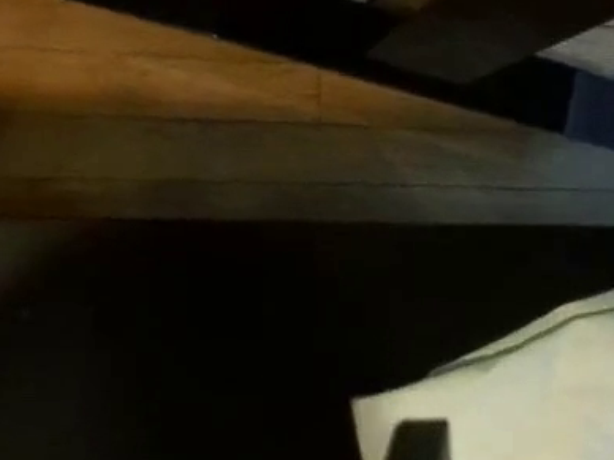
| the spot at pixel (572, 443) depth (from camera) | 1.8 feet. |
| sensor-to-spot at pixel (437, 215) distance | 4.3 feet. |
| the spot at pixel (341, 111) distance from viewpoint | 4.3 feet. |
| which nearer the spot at pixel (116, 138) vs the spot at pixel (26, 386) | The spot at pixel (26, 386). |
| camera depth of the spot at pixel (152, 87) | 4.2 feet. |
| estimated depth of the spot at pixel (157, 117) | 4.2 feet. |
| estimated 3D distance, the spot at pixel (152, 87) to the spot at pixel (116, 138) | 0.2 feet. |
